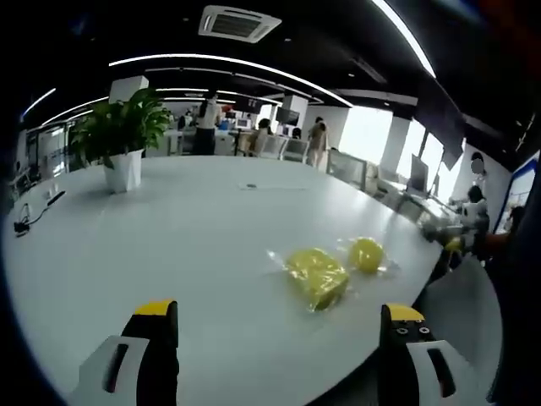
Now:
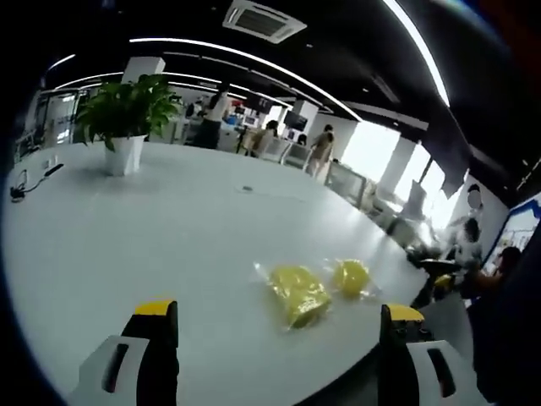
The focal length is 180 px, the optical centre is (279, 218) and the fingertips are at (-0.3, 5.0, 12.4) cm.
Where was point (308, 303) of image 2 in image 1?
[329, 282]
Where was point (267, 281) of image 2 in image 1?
[284, 267]
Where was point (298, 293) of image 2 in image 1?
[317, 273]
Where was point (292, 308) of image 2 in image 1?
[313, 289]
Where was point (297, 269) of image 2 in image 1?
[313, 251]
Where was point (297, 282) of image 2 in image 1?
[315, 263]
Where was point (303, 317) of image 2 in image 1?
[325, 297]
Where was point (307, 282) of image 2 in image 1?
[324, 262]
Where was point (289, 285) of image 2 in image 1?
[307, 268]
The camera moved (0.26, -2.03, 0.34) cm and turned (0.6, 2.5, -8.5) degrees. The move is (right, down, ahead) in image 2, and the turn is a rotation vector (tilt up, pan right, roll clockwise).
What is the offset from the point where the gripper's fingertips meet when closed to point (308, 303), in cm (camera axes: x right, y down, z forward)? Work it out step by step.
In image 1: (329, 282)
Lens distortion: too large to triangulate
Estimated depth ≈ 24.5 cm
Right of the camera ≈ 4.4 cm
Down from the camera ≈ 12.6 cm
From the fingertips = (right, down, depth) - fingertips = (4.4, 12.6, 24.5) - (-0.3, 5.0, 12.4) = (4.7, 7.6, 12.1) cm
If I closed now, would that point be between the fingertips? no
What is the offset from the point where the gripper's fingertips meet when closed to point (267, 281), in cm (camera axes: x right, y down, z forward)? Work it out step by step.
In image 1: (284, 267)
Lens distortion: too large to triangulate
Estimated depth ≈ 30.0 cm
Right of the camera ≈ -2.1 cm
Down from the camera ≈ 10.9 cm
From the fingertips = (right, down, depth) - fingertips = (-2.1, 10.9, 30.0) - (-0.3, 5.0, 12.4) = (-1.8, 5.9, 17.6) cm
If I closed now, would that point be between the fingertips? no
